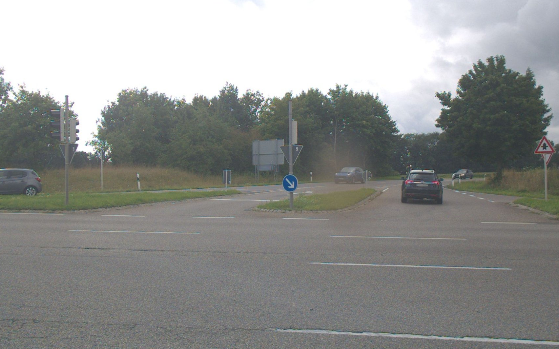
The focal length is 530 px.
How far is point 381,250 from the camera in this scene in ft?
31.9

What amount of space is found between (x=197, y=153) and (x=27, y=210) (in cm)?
2937

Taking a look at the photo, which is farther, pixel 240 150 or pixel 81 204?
pixel 240 150

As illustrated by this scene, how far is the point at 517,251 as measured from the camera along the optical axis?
959 centimetres

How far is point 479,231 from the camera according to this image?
42.2 ft

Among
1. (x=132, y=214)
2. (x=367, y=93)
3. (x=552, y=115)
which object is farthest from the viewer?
(x=367, y=93)

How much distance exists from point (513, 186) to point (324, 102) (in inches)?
1320

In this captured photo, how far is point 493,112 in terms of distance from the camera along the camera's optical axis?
147 ft

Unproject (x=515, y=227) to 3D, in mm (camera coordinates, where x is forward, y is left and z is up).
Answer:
(13768, -6133, -1307)

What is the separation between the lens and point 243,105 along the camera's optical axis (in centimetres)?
6652

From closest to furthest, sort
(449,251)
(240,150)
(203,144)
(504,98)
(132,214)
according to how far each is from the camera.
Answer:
(449,251) < (132,214) < (504,98) < (203,144) < (240,150)

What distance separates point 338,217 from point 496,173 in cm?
3517

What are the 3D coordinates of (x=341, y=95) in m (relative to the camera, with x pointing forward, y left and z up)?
(70.67, -8.29, 10.05)

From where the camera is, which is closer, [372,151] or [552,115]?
[552,115]

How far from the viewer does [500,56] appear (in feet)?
153

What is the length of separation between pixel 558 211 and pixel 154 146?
146 feet

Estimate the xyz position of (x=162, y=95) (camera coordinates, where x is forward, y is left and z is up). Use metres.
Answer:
(66.95, 14.77, 9.54)

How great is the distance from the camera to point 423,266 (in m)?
8.15

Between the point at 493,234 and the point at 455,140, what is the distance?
127ft

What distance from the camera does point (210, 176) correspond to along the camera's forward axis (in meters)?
47.9

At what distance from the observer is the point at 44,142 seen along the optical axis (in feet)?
129

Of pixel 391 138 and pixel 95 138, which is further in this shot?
pixel 391 138

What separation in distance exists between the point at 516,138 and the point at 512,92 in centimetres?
382
